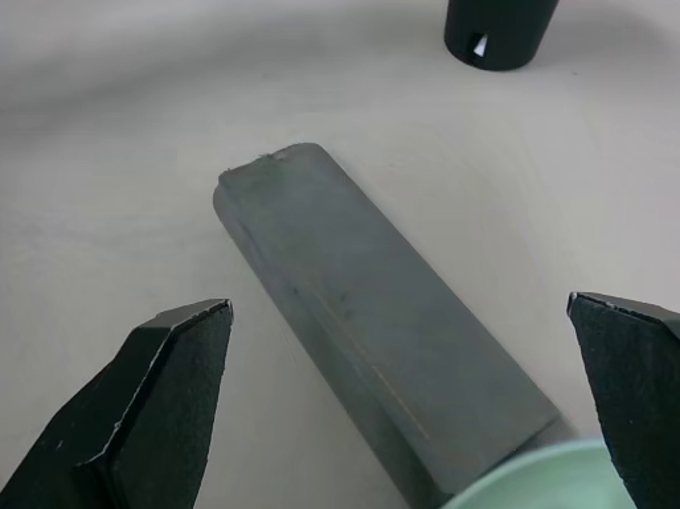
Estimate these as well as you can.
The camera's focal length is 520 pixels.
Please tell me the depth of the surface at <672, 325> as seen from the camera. approx. 3 in
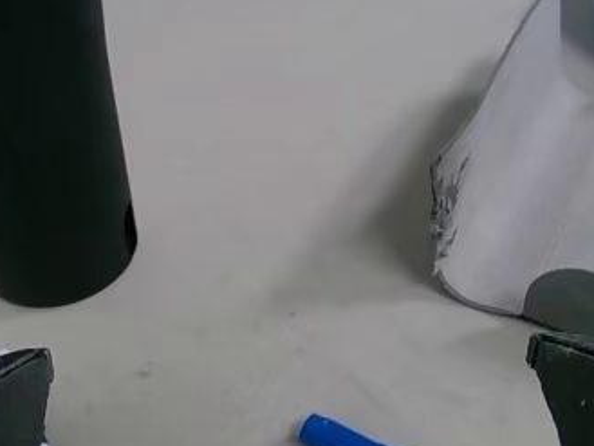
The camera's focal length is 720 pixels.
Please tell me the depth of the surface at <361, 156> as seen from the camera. approx. 11 in
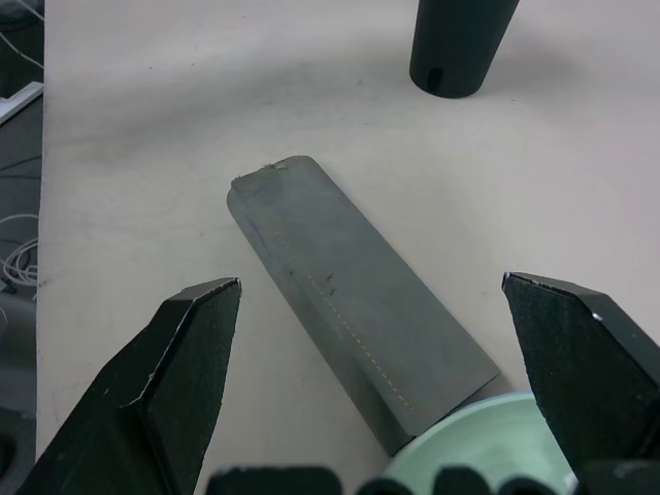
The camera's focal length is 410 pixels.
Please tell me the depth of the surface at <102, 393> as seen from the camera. approx. 2 in
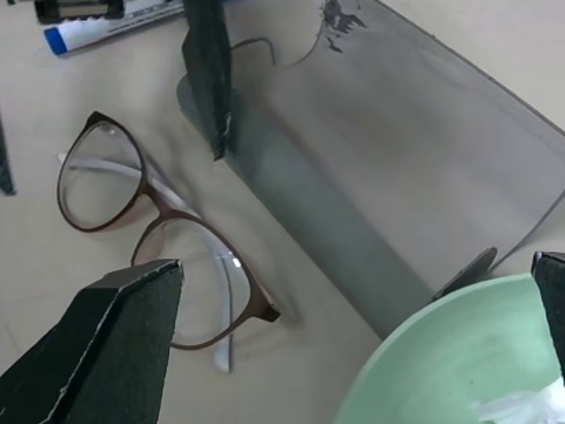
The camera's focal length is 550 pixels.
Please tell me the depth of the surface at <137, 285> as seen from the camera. approx. 3 in
